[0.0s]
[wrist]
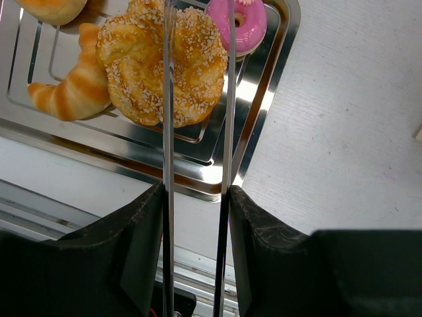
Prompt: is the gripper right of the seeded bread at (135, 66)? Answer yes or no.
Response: yes

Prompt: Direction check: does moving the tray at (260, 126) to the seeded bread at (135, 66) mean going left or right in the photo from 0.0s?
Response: left

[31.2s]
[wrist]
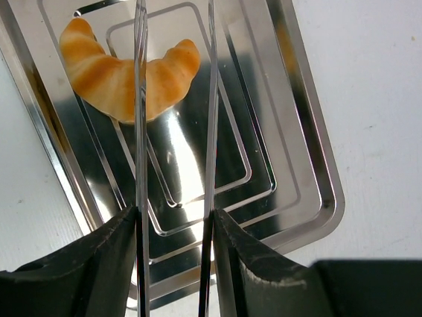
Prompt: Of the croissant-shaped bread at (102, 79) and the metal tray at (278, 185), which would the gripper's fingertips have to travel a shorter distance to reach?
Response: the croissant-shaped bread

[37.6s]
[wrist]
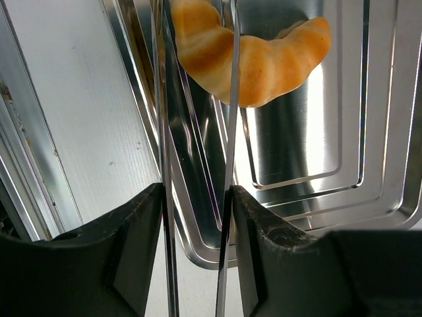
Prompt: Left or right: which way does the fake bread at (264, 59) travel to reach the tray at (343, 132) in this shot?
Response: right

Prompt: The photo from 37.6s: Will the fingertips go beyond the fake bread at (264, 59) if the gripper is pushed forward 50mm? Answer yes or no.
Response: no

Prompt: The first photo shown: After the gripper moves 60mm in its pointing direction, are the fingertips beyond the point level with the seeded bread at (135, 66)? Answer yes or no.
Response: no

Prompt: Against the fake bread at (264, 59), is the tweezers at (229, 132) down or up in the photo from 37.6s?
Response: down

